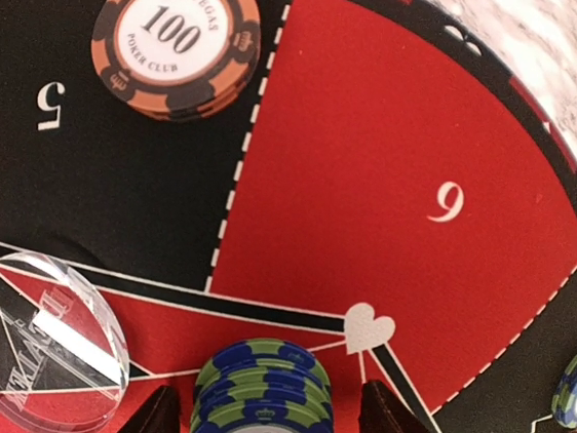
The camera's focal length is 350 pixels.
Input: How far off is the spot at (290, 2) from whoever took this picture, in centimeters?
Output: 8.6
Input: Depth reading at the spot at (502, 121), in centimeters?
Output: 9.7
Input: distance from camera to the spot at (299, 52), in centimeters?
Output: 8.7
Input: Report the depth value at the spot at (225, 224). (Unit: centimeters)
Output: 8.9
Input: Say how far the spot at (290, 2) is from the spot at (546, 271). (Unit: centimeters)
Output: 12.2
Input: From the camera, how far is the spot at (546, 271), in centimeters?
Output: 10.4
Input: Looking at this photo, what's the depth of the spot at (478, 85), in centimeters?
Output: 9.5
